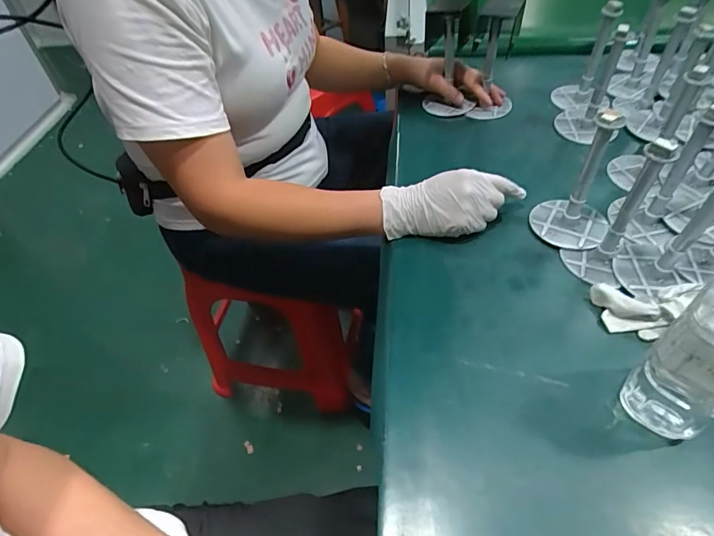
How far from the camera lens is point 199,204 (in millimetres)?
536

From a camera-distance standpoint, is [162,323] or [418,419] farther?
[162,323]

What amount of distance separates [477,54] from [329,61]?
0.904 feet

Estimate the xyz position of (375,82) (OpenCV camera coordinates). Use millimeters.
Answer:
(38, -383, 915)

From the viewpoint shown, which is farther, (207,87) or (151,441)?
(151,441)

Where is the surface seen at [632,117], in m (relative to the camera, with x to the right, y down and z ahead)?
(0.454, -0.248, 0.729)

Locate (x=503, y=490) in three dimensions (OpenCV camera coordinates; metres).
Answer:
(0.124, 0.187, 0.373)

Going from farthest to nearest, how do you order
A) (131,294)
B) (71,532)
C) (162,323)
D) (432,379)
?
(131,294), (162,323), (432,379), (71,532)

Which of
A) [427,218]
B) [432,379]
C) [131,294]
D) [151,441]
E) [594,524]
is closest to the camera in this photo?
[594,524]

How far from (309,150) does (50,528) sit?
24.10 inches

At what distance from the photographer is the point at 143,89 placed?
465mm

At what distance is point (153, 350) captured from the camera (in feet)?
4.33

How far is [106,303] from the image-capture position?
1.92 m

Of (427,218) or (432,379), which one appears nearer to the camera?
(432,379)

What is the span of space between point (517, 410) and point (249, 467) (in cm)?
95.4

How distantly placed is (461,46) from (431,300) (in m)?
0.52

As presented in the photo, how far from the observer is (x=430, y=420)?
414mm

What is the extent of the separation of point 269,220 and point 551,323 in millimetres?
348

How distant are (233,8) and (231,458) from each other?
3.512ft

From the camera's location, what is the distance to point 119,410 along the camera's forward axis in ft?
4.07

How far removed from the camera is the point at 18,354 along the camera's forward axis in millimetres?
282

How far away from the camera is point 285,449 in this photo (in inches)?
46.18

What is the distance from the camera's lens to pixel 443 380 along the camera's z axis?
0.44 m
